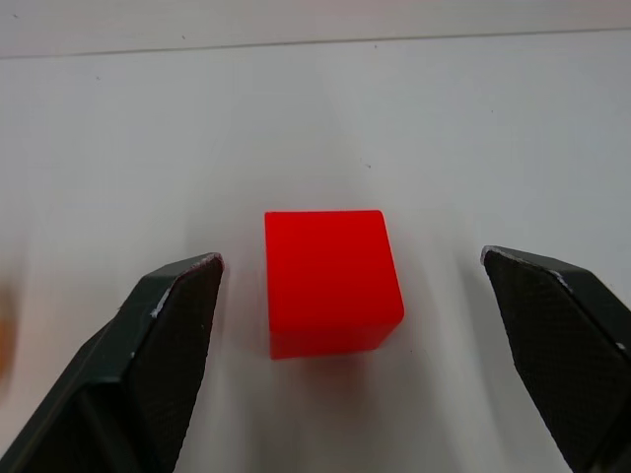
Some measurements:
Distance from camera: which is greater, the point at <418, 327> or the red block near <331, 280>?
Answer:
point at <418, 327>
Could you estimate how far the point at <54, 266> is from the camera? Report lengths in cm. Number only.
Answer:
10.8
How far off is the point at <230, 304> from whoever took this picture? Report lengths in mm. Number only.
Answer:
107
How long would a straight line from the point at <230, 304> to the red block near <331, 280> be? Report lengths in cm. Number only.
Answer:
3.6
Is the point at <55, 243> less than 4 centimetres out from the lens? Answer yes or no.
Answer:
No
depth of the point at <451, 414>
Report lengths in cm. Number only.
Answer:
10.0
